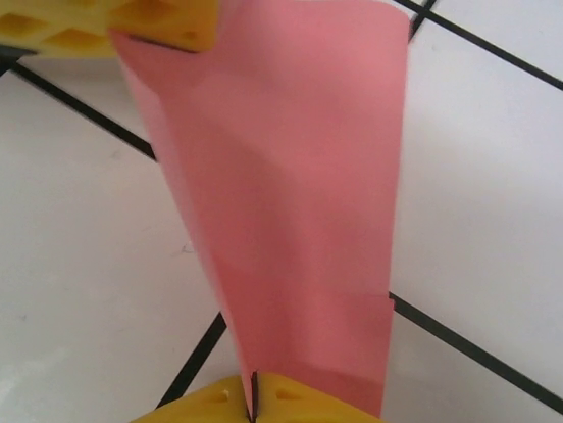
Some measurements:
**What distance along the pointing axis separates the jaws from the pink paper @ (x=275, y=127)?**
5.2 cm.

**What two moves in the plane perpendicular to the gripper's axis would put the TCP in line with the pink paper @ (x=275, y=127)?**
Right by 0.7 cm / up by 5.2 cm.

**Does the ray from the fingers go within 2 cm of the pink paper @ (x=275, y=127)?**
No.

